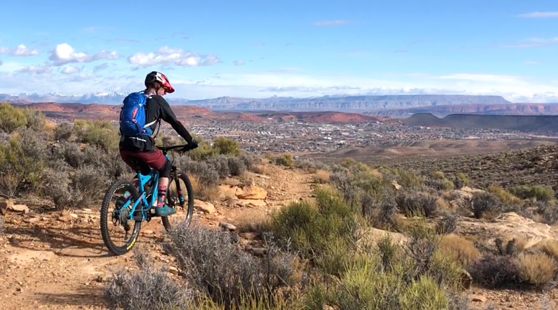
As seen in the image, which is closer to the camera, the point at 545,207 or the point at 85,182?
the point at 85,182

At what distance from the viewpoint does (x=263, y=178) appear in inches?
548

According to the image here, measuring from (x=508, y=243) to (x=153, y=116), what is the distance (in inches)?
262

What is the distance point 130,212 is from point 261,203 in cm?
506

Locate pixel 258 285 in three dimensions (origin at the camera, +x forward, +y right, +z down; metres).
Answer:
(3.98, -0.18, 1.14)

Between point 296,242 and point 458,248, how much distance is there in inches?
139

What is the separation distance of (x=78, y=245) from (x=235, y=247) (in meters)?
2.49

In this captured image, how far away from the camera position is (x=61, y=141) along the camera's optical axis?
13695mm

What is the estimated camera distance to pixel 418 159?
54812mm

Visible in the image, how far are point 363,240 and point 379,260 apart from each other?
4.48ft

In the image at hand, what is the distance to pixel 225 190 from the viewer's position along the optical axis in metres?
10.6

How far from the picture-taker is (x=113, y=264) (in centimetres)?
527

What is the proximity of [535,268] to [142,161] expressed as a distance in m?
5.70

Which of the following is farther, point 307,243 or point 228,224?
point 228,224

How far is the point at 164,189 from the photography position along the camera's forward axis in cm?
602

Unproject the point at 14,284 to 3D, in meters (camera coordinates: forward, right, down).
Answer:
(4.56, -2.64, 1.29)

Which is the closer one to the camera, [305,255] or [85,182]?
[305,255]

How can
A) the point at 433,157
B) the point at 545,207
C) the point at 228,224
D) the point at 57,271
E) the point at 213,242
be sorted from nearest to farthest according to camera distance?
the point at 213,242 < the point at 57,271 < the point at 228,224 < the point at 545,207 < the point at 433,157

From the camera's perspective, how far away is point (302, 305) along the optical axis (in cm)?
342

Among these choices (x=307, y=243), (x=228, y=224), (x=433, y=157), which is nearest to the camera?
(x=307, y=243)

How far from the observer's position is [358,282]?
322 cm

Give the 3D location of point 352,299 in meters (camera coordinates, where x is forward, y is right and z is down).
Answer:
(3.16, 0.51, 1.00)

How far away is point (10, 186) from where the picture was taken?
7.83m
